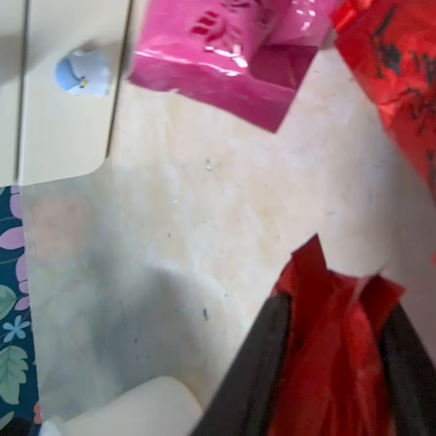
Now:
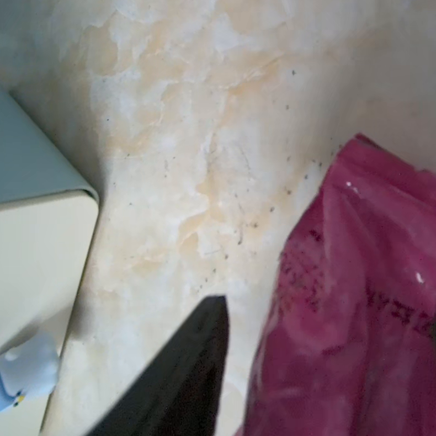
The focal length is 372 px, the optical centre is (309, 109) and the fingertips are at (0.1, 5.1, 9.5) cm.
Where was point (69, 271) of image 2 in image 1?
[117, 10]
